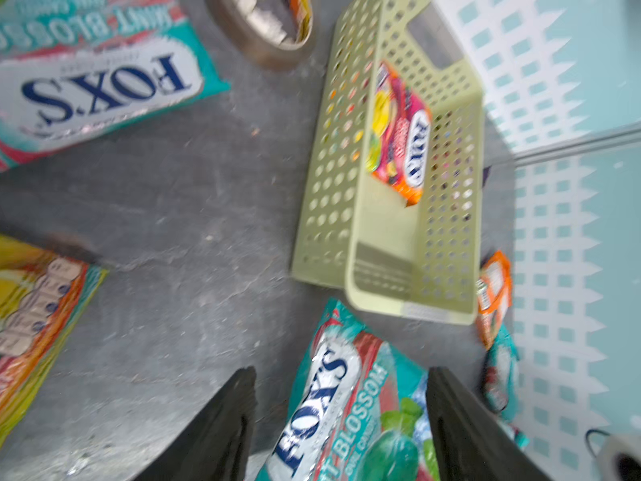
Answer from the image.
Q: lateral offset of the teal candy bag near 356,431 from the end effector's fingertips. Use centimetres. 1.2 centimeters right
how much to nudge the hand left or right for the pale green basket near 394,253
Use centimetres. 7.2 centimeters right
quick one: wrist camera frame, up or down for the fingers to point at the tape roll up
